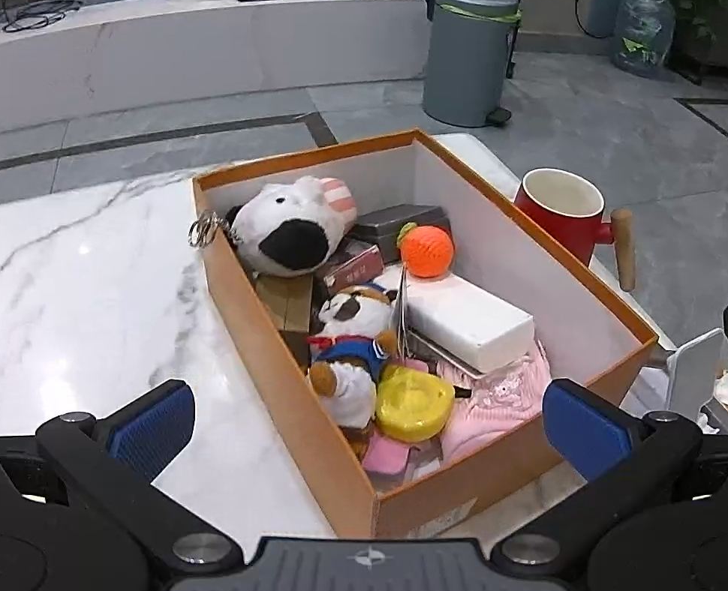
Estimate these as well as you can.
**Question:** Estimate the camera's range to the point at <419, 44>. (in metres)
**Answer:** 1.767

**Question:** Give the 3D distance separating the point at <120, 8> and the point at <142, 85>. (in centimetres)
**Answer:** 27.6

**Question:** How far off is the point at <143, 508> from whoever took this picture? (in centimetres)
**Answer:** 7.1

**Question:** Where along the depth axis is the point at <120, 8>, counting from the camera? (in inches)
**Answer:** 58.4

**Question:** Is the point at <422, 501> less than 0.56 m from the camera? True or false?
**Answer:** true

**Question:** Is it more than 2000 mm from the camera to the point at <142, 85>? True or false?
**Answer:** false

